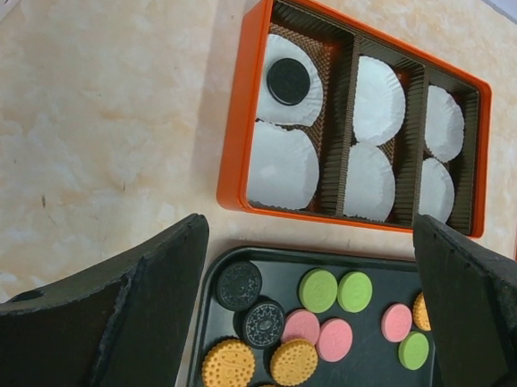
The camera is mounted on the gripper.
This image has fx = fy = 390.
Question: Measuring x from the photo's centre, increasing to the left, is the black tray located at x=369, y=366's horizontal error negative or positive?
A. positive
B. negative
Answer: B

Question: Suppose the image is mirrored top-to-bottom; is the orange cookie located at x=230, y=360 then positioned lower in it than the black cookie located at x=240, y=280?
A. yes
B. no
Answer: B

